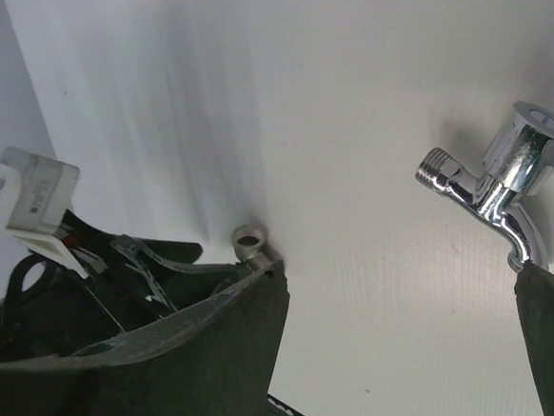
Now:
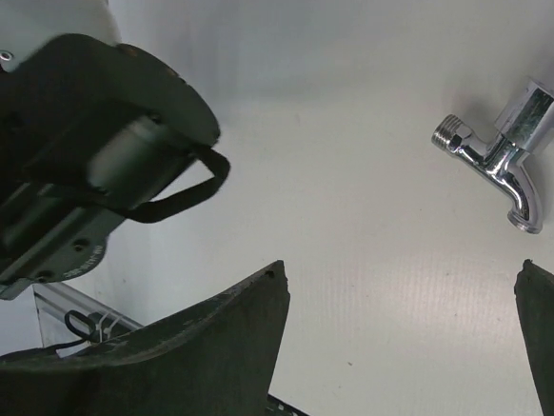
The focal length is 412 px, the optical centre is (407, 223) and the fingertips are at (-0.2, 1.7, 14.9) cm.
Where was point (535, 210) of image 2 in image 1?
[537, 252]
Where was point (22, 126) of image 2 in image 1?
out of view
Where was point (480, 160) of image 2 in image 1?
[470, 199]
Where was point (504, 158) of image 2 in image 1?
[496, 199]
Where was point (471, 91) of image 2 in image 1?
[459, 116]
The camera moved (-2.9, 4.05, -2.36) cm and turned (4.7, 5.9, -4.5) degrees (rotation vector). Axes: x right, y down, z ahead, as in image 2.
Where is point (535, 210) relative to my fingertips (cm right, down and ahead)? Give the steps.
In image 1: (537, 252)
Lens distortion: small
Without the rotation = (537, 252) rotated by (-4.7, -5.9, 4.5) degrees = (489, 293)
Disparity in y = 293 - 210 = 83 px
Pixels from centre = 293 - 223 = 70 px
Depth = (focal length · move down - pixels from centre · move ahead) / disparity = (412 · 4.05 - 70 · (-2.36)) / 83 = (1668.6 - (-165.2)) / 83 = 1833.8 / 83 = 22.1 cm
Right of the camera = (x - centre x) · depth / focal length = (535 - 407) · 22.1 / 412 = 6.9 cm
Down from the camera = (y - centre y) · depth / focal length = (210 - 223) · 22.1 / 412 = -0.7 cm
From the fingertips = (right, down, depth) - fingertips = (6.9, -0.7, 22.1) - (-0.2, 1.7, 14.9) = (7.1, -2.4, 7.2) cm
If I closed now, would that point be between the fingertips? no
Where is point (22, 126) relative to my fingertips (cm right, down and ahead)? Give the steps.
In image 1: out of view, so can't triangulate
Depth ≈ 15.0 cm
Right of the camera ≈ -14.2 cm
Down from the camera ≈ -3.6 cm
From the fingertips = (right, down, depth) - fingertips = (-14.2, -3.6, 15.0) - (-0.2, 1.7, 14.9) = (-14.0, -5.3, 0.1) cm
If I closed now, would that point be between the fingertips? no
